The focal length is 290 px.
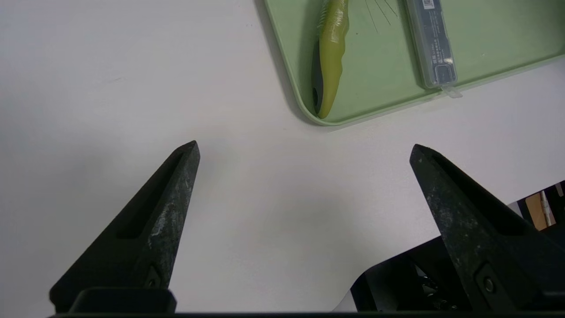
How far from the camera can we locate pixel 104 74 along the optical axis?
0.795 ft

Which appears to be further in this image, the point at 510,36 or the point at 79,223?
the point at 510,36

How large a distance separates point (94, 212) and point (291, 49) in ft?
0.744

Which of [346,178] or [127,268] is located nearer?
[127,268]

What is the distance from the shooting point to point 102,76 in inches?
9.52

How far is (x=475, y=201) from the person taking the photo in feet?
0.301

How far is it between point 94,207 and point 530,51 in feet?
1.644

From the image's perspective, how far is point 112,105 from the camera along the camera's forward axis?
0.242 m

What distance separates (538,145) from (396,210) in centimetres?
20.7

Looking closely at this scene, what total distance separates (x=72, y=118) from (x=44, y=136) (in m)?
0.025

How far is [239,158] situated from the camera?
26.1 centimetres

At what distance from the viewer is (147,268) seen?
0.074 metres

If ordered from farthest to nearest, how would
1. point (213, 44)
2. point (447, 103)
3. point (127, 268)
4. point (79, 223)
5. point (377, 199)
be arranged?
point (447, 103)
point (377, 199)
point (213, 44)
point (79, 223)
point (127, 268)

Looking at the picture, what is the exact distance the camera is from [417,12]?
0.295 meters

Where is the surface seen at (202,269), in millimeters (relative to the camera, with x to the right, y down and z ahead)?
(-69, 94, 247)

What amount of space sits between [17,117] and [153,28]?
0.430ft

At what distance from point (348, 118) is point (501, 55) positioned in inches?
8.48

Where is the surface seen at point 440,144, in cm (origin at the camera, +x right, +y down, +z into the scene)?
(17.3, -1.8, 30.8)

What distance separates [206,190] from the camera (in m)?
0.253

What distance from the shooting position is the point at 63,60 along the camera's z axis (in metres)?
0.237

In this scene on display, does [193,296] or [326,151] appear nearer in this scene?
[193,296]

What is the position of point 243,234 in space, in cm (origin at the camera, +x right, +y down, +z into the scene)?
(-3.4, 6.6, 25.7)

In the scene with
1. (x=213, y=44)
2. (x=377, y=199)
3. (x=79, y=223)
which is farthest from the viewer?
(x=377, y=199)
